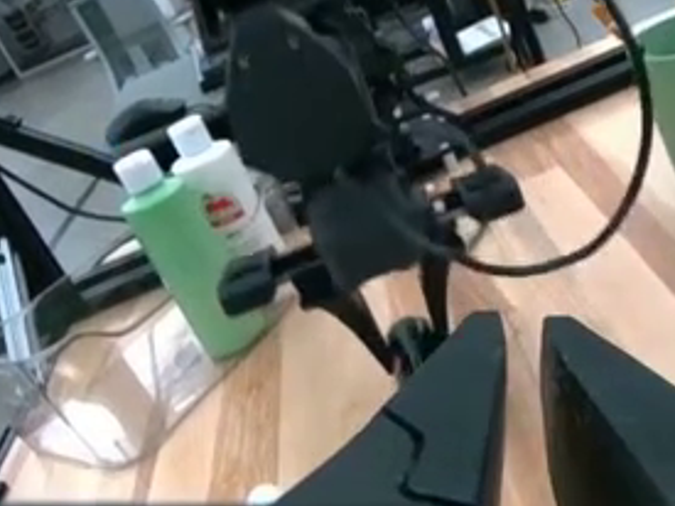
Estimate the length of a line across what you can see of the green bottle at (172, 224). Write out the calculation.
True span ≈ 17.0 cm
Opposite edges: (131, 153), (244, 348)
Span in the image = √((244 - 131)² + (348 - 153)²) = 225 px
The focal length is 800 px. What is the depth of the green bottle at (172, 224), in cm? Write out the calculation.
Distance from the camera = focal length × true span / span in the image = 800 × 17.0 / 225 = 60.4 cm
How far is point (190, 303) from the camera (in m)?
0.599
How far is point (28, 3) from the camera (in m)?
4.749
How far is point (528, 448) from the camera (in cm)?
42.1
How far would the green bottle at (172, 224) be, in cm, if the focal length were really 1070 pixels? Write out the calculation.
Distance from the camera = focal length × true span / span in the image = 1070 × 17.0 / 225 = 80.8 cm
